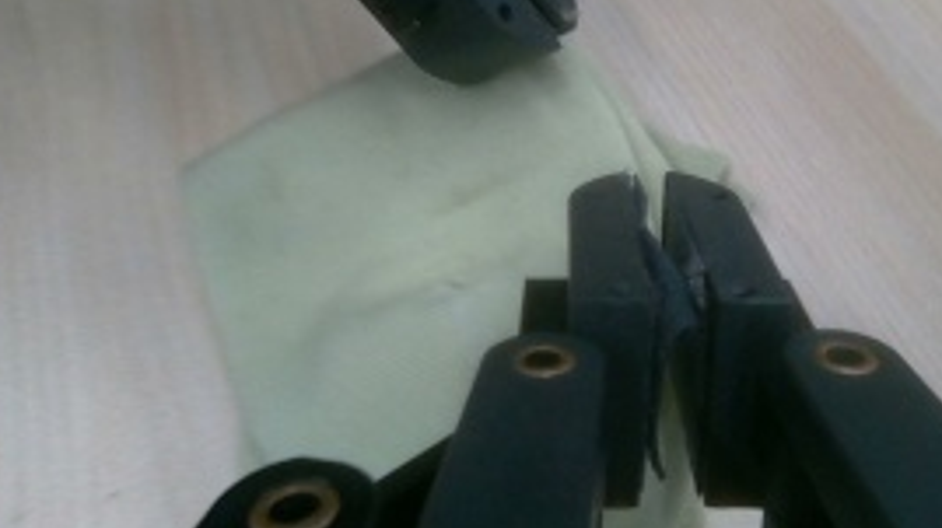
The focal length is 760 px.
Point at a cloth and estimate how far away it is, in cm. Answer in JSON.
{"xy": [379, 211], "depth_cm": 15.5}
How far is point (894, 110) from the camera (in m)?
0.163
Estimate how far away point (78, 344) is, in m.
0.144
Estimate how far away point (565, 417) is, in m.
0.059
